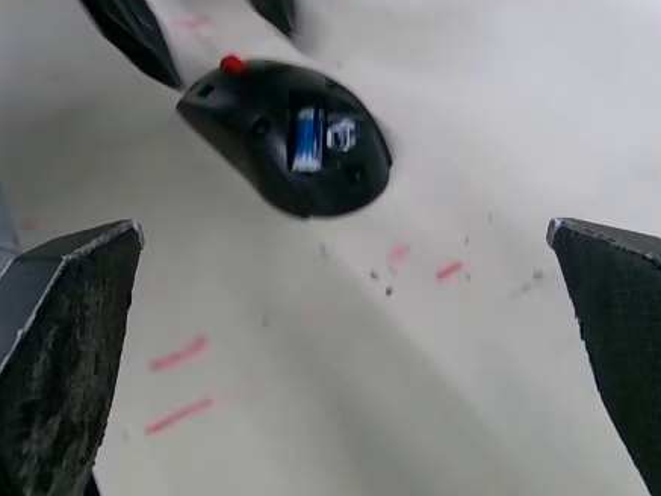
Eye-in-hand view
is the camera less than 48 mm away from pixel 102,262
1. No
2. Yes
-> 1
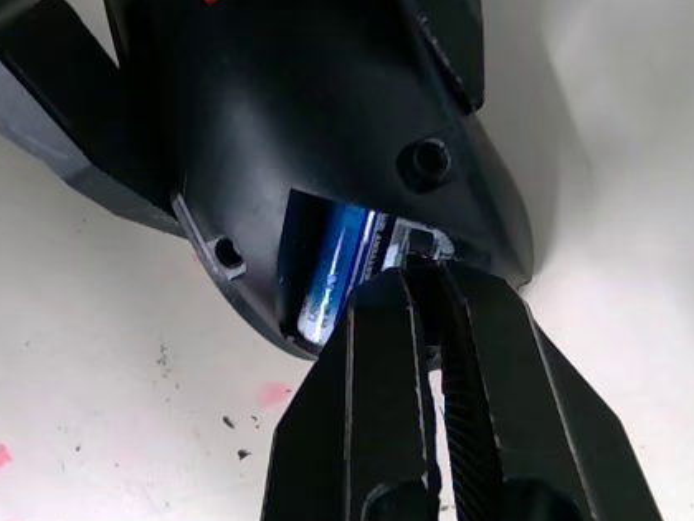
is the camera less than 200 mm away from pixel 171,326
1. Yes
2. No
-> 1
